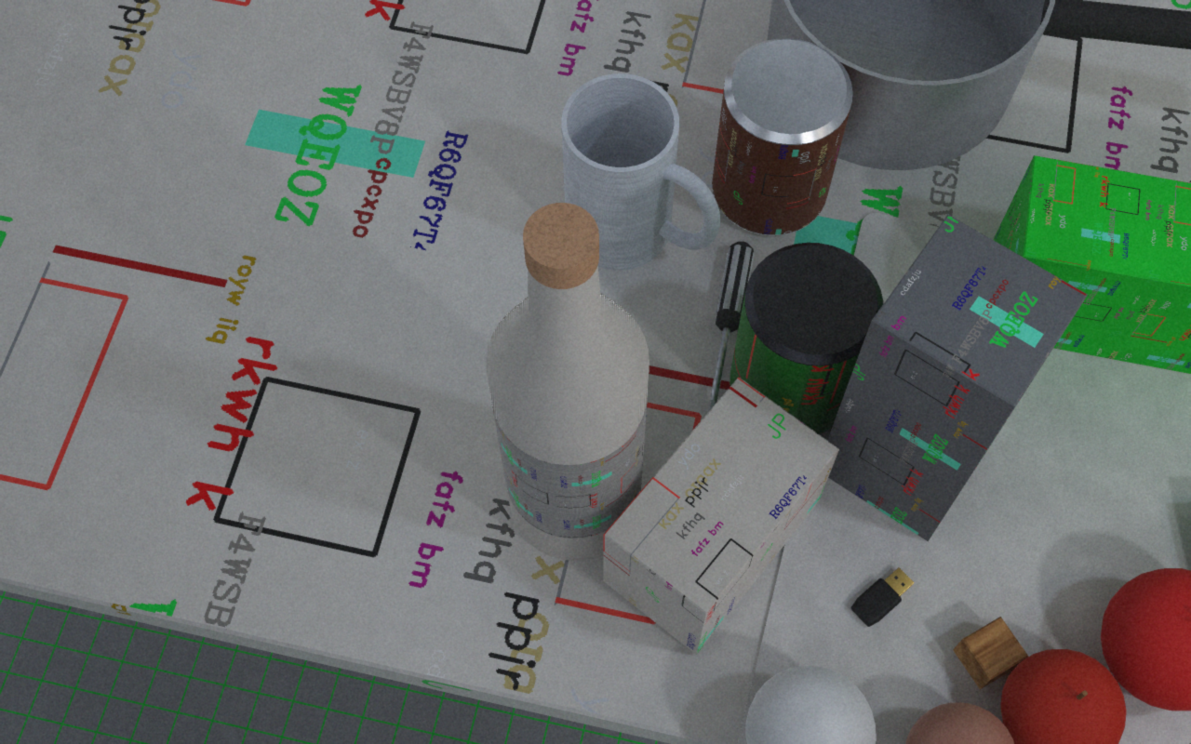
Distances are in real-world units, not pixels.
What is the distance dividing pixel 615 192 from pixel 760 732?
0.307 m

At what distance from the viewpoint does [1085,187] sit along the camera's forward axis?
0.812 m

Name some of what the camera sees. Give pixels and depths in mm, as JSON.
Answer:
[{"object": "box", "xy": [716, 513], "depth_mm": 746}, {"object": "screwdriver", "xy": [730, 303], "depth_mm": 878}]

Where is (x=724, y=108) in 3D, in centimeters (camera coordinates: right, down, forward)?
(7.5, -15.3, 83.9)

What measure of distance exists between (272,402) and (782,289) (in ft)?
1.033

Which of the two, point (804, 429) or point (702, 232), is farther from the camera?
point (702, 232)

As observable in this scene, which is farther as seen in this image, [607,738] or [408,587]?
[607,738]

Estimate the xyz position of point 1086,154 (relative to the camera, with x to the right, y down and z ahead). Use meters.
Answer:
(0.318, -0.141, 0.940)

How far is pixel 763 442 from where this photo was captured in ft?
2.503

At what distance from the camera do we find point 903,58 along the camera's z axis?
96.8 centimetres

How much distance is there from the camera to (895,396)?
28.14 inches

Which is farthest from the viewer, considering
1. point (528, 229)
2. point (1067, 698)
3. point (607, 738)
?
point (607, 738)

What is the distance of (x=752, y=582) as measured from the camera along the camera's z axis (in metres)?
0.809

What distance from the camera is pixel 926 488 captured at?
774 mm

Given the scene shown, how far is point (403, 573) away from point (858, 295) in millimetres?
298

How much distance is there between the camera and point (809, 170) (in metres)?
0.848

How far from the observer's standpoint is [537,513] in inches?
30.24

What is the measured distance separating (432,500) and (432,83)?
0.969ft
